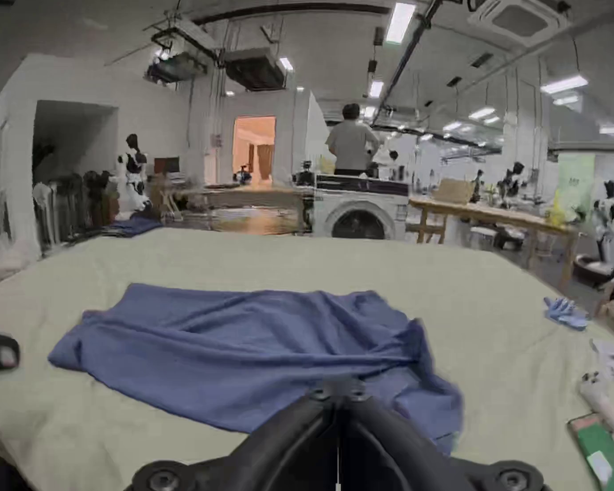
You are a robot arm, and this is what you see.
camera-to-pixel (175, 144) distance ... 18 ft
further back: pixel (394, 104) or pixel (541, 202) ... pixel (394, 104)
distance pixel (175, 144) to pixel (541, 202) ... 25 ft
